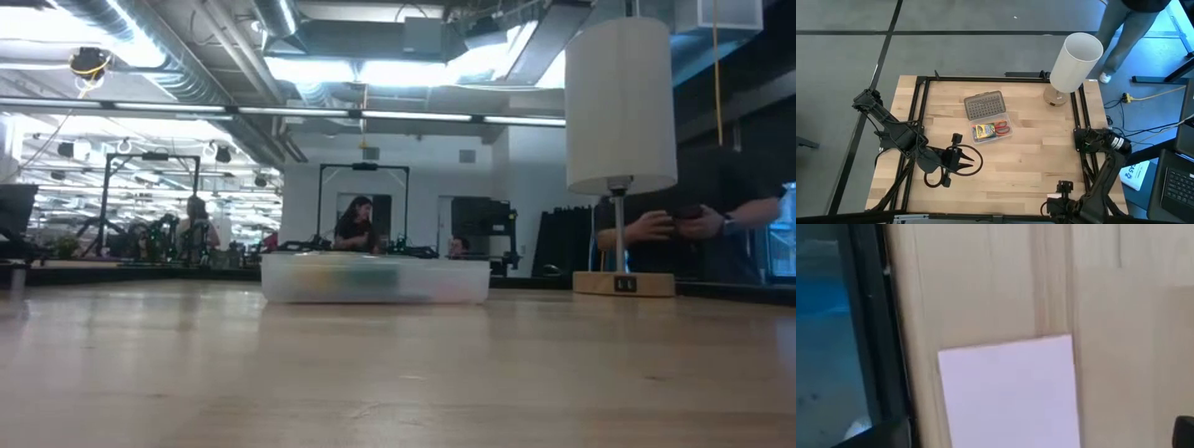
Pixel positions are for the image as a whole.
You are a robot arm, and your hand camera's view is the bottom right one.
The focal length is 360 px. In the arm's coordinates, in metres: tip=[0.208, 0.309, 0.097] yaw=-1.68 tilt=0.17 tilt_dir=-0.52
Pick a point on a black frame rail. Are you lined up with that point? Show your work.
Black frame rail: pixel (875, 301)
Spot straight below the gripper: (1020, 365)
Gap right in the image: about -0.077 m
Gap up in the image: about 0.036 m
Image right, in the arm's axes = (cos(yaw), sin(yaw)) = (cos(-1.68), sin(-1.68)) = (-0.109, -0.994)
Image up, in the arm's axes = (-sin(yaw), cos(yaw)) = (0.994, -0.109)
Move = gap right * image right + gap up * image up = -0.077 * (-0.109, -0.994) + 0.036 * (0.994, -0.109) = (0.044, 0.073) m
Goal = tip + move = (0.208, 0.309) + (0.044, 0.073) = (0.252, 0.382) m
Length of the move = sqrt(0.044^2 + 0.073^2) = 0.085 m
Lined up (within 0.02 m)? 0.085 >= 0.02, so no
